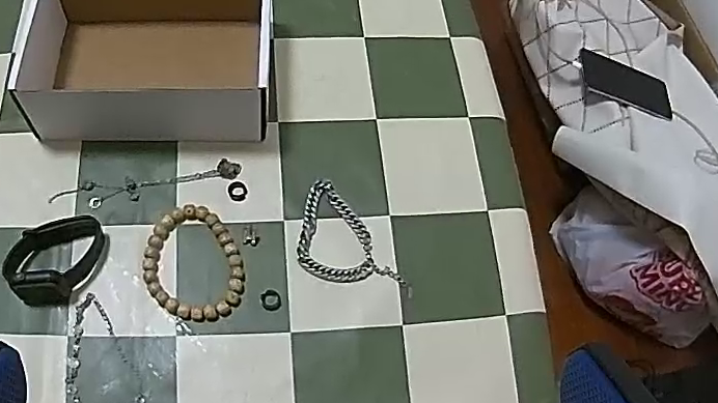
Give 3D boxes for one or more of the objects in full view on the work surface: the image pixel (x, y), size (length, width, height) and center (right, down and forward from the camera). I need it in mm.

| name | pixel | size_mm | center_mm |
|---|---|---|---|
| black fitness band | [33, 287] | [76, 55, 34] | [-207, 40, 404] |

